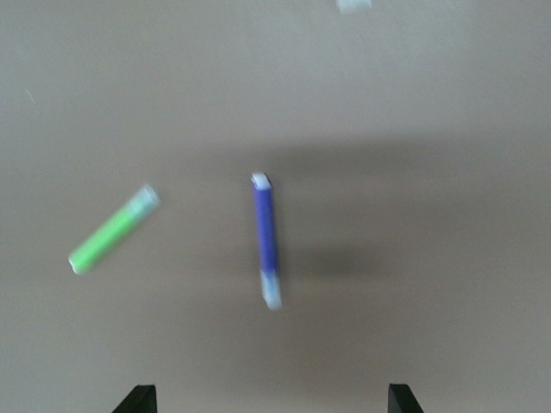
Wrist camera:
Prompt: Suppose the image is rotated so its right edge becomes the top edge. Would the purple pen at (265, 238) be below or above the green pen at (113, 230)?
Response: Above

Prompt: Is it accurate to tell a viewer of this photo that the green pen at (113, 230) sits on the right side of the purple pen at (265, 238)?
Response: No

